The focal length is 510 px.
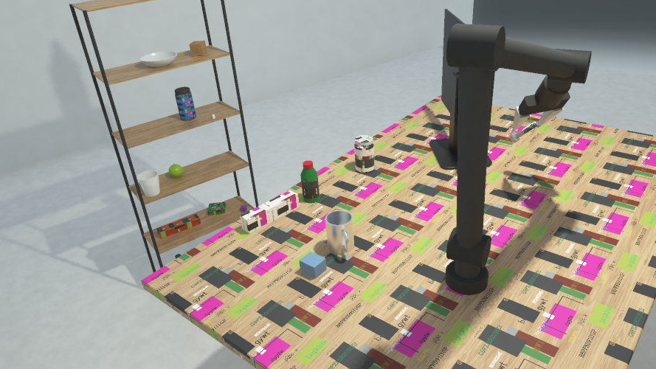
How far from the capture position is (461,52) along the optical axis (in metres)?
0.84

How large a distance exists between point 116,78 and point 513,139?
4.955 ft

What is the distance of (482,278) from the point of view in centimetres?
113.7

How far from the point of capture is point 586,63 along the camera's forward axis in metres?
1.12

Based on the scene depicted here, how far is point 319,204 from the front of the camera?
1525mm

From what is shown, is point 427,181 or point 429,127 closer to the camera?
point 427,181

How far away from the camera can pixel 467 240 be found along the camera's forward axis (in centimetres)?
108.5

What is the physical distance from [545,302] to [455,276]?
0.646ft

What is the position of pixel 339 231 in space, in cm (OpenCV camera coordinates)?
(3.0, 11.8, 127.4)

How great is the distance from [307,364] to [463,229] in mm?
426

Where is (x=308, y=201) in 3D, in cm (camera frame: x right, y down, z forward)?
(-6.0, 5.3, 153.6)

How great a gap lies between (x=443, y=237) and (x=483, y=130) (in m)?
0.47

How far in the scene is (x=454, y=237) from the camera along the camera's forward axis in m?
1.12

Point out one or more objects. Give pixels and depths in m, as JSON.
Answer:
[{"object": "block", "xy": [313, 265], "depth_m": 1.223}, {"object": "box", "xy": [269, 211], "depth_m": 1.443}, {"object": "bolt", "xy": [516, 136], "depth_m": 1.501}, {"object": "jar", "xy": [364, 153], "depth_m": 1.635}]

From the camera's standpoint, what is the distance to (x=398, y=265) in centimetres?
125.3

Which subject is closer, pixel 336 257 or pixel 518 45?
pixel 518 45

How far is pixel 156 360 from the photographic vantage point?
2.17m
